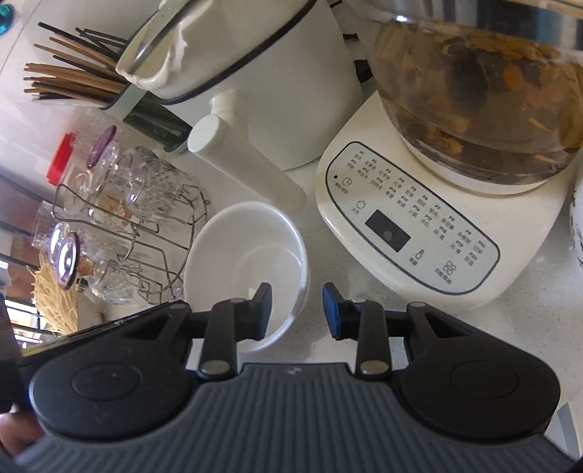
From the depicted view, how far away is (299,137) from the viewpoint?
0.697 ft

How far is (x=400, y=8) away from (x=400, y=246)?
0.13 metres

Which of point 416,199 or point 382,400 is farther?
point 416,199

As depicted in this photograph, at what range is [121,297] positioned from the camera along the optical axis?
0.761ft

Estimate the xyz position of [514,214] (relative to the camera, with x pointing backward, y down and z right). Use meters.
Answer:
(-0.129, -0.006, 0.139)

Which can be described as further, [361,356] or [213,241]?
[213,241]

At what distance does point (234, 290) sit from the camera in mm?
240

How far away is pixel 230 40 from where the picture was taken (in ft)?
0.41

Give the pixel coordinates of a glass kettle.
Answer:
[484, 91]

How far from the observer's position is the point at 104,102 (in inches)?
9.79

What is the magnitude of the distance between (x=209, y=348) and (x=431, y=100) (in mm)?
129

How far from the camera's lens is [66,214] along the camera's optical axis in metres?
0.23

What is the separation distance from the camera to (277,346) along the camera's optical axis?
212 millimetres

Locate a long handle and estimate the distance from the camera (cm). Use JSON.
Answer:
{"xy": [248, 163], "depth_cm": 15.7}

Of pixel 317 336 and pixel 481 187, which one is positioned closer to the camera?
pixel 481 187

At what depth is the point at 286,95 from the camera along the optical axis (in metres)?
0.17

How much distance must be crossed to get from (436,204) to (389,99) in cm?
7.3

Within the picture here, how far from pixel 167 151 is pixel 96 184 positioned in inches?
6.47

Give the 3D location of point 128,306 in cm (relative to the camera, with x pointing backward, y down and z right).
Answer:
(-32.8, 12.3, -24.6)
